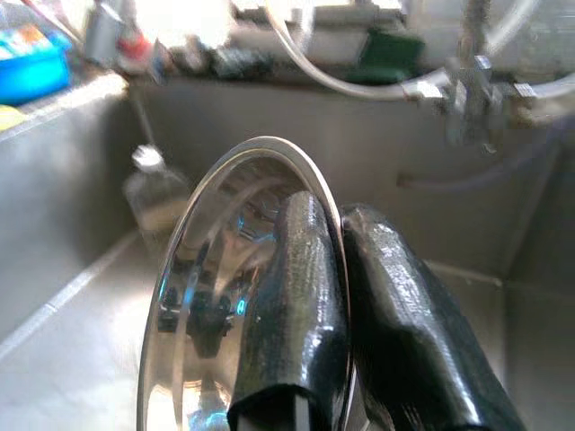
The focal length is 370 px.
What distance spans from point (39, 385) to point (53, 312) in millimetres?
101

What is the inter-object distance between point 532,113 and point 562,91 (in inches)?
0.82

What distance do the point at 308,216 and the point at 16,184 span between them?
0.45 metres

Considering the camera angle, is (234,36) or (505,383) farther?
(234,36)

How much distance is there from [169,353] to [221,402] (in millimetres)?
38

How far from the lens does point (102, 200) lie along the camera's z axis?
0.50 meters

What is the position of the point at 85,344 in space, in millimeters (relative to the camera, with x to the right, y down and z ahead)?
(-243, 161, 424)

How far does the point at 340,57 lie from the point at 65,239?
41.3 cm

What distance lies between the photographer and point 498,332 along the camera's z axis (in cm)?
38.0

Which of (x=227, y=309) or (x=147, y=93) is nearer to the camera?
(x=227, y=309)

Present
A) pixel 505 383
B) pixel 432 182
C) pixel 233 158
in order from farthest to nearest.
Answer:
pixel 432 182 → pixel 505 383 → pixel 233 158

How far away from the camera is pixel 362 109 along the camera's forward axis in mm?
386

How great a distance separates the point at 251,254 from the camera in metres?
0.18

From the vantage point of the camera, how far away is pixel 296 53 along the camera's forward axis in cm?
37.1

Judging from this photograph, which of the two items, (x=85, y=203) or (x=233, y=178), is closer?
(x=233, y=178)

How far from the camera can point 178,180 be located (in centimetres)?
46.3

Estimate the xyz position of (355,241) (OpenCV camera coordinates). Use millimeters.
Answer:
(14, 7, 75)

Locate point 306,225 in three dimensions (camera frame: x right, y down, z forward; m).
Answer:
(0.004, 0.003, 0.075)

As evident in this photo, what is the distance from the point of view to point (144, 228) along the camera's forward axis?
18.98 inches

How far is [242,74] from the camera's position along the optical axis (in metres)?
0.43

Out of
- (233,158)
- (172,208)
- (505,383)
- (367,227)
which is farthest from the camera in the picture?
(172,208)

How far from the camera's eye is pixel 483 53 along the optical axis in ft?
0.71

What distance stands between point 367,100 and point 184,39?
259 millimetres
